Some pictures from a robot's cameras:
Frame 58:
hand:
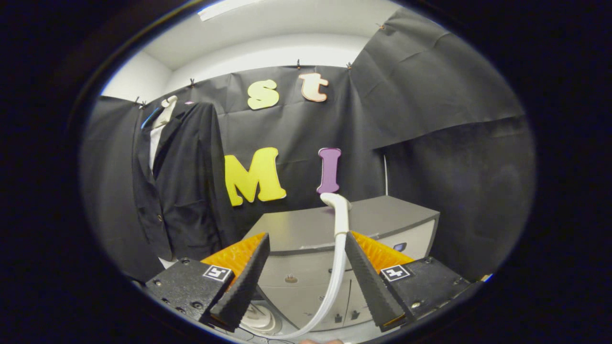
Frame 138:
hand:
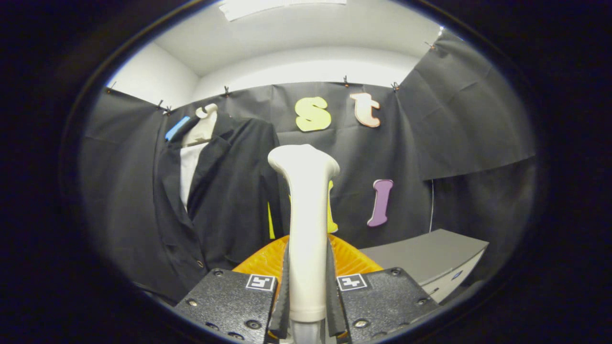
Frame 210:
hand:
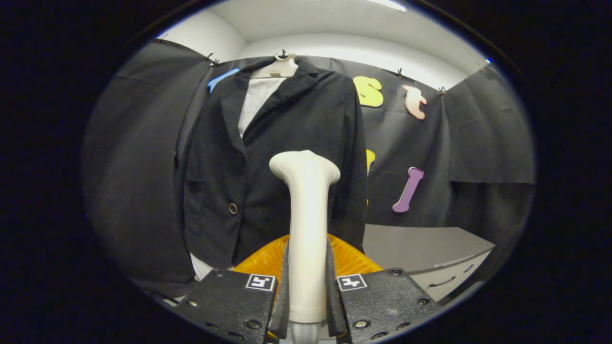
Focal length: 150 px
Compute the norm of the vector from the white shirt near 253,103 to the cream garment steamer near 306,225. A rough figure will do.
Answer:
I'd say 32 cm.
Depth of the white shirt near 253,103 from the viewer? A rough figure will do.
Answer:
It's 30 cm away.
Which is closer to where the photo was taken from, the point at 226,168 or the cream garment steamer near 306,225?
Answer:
The cream garment steamer near 306,225, it seems.
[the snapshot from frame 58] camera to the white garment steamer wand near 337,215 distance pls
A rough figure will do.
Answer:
Its depth is about 37 cm.
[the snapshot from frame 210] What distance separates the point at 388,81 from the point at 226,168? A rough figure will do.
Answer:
They're about 102 cm apart.
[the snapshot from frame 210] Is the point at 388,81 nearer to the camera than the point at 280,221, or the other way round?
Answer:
The point at 280,221 is in front.
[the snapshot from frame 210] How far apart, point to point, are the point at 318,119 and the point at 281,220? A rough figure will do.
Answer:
Around 23 cm, point to point.
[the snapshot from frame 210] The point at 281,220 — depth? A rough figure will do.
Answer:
About 26 cm.
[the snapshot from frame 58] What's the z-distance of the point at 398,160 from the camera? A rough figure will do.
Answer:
It's 72 cm away.
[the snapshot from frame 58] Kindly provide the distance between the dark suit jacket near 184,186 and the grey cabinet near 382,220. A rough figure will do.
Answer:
It's about 57 cm.
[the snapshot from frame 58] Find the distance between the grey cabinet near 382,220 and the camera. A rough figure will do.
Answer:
It's 37 cm away.
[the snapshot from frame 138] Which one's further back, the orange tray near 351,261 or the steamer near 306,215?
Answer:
The steamer lies farther out.
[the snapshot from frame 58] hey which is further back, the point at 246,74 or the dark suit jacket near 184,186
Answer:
The point at 246,74 is the more distant one.
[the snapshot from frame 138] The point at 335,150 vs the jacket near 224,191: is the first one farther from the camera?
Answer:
yep
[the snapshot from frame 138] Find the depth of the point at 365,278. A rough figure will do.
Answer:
Around 6 cm.
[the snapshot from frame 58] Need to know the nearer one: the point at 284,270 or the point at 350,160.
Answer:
The point at 284,270, I think.
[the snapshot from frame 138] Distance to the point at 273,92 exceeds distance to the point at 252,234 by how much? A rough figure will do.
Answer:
Roughly 57 cm.
